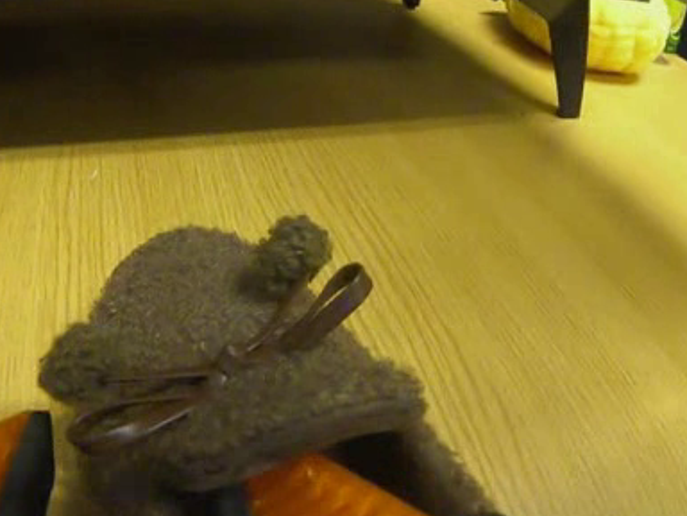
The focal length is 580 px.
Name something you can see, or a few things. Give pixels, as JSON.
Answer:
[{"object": "yellow toy", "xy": [607, 29]}, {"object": "fuzzy brown slipper", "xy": [210, 357]}]

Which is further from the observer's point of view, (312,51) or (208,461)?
(312,51)

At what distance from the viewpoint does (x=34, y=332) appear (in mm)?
195

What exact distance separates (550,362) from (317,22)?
0.381 m

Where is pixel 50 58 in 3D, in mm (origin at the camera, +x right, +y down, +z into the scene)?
(-209, -165, 353)

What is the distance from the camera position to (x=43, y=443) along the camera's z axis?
0.411ft

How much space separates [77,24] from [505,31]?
0.416 meters

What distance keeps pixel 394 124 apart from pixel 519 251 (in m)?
0.129

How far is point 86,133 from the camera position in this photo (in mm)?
295

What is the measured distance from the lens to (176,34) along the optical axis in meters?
0.411

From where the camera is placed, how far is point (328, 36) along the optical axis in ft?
1.463

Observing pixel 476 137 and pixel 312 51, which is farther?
pixel 312 51

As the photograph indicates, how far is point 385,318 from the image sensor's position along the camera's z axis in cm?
24.0

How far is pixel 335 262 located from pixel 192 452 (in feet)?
0.494

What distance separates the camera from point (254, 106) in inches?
13.58

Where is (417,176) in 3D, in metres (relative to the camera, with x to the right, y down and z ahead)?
(0.042, -0.049, 0.316)

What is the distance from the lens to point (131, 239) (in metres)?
0.242
